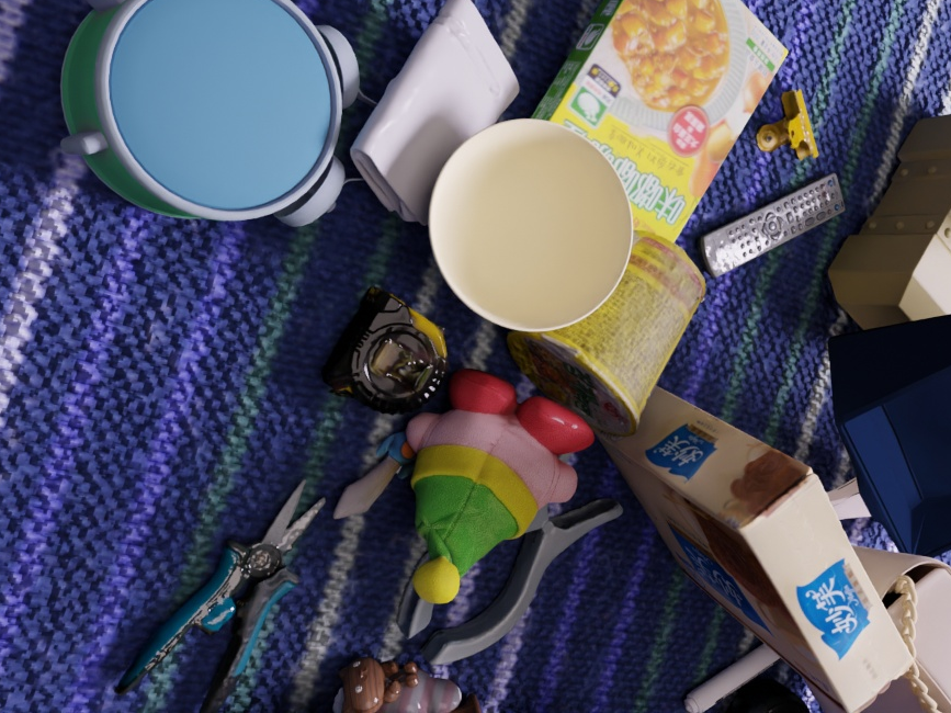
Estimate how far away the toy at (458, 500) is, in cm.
59.2
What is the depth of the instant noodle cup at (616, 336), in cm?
64.0
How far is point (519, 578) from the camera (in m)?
0.63
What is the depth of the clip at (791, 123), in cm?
73.5
